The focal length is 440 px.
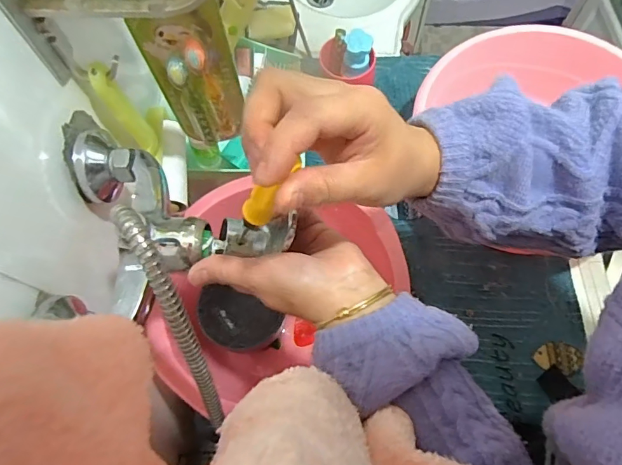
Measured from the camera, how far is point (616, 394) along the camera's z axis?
215 mm

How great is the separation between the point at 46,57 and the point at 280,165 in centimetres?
23.4

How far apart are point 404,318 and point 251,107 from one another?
155mm

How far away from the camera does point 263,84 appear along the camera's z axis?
22.6 centimetres

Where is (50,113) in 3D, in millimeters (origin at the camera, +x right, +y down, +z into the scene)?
(-192, -88, 338)

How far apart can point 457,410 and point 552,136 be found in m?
0.181

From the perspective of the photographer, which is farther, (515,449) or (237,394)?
(237,394)

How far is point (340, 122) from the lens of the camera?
21.5 centimetres

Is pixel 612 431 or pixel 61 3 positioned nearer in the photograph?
pixel 612 431

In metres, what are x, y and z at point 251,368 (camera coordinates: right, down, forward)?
(-0.073, 0.172, 0.556)

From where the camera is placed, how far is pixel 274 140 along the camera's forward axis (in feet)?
0.693

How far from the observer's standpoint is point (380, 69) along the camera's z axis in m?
0.741

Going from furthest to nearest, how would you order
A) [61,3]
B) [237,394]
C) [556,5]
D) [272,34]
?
[556,5] → [272,34] → [237,394] → [61,3]

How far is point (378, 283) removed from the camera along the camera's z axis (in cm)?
29.7

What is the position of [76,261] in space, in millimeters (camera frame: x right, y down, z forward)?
(-189, 23, 367)

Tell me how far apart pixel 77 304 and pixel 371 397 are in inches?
8.72

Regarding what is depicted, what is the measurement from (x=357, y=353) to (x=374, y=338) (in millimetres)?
14

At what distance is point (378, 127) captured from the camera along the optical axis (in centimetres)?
22.7

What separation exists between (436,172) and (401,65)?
1.783ft

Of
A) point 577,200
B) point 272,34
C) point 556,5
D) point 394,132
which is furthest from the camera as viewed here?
point 556,5

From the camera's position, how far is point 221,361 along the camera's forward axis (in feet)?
1.806

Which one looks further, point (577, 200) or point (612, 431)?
point (577, 200)

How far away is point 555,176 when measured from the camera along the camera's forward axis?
0.280 m
